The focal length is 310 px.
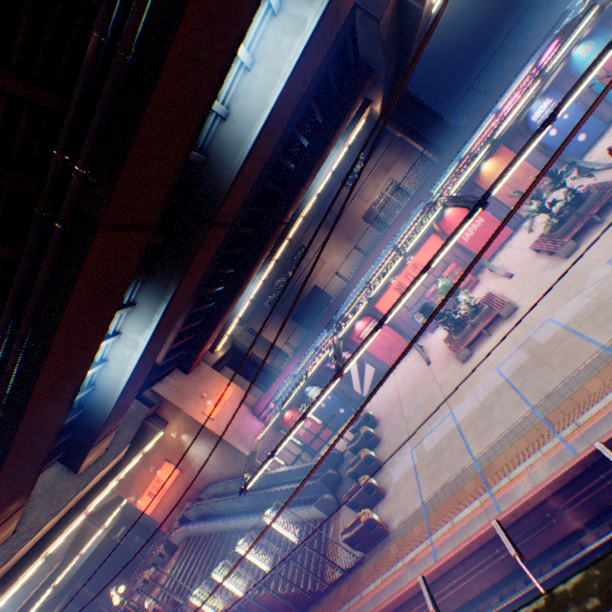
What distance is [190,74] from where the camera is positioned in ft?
21.6

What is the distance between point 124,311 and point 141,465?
2052cm

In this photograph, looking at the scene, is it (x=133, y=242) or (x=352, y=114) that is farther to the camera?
(x=352, y=114)

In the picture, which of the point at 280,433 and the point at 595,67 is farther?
the point at 280,433

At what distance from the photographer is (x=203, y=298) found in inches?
923

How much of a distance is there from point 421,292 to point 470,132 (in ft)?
35.8

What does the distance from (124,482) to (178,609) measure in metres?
13.7

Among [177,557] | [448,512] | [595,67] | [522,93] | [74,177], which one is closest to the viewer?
[74,177]

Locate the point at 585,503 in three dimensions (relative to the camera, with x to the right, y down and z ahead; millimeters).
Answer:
(8134, 5742, 8898)

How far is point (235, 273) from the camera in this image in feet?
80.0

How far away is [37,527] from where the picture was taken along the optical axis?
14578 millimetres

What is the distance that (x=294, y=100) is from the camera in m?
11.8

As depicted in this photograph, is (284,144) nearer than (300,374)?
Yes

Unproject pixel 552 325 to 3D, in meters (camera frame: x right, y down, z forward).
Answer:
(10.32, 0.82, 12.82)

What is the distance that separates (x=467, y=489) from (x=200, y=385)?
2235 centimetres

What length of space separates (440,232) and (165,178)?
56.3 feet

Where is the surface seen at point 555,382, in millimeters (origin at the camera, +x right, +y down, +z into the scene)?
(8986, 2743, 11039)

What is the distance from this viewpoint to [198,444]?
2506cm

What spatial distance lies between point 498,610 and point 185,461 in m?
23.3

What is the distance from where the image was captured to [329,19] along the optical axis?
407 inches

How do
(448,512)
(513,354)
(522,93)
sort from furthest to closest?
(522,93) > (513,354) > (448,512)

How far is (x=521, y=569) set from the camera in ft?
31.8

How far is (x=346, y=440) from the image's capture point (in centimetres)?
2281
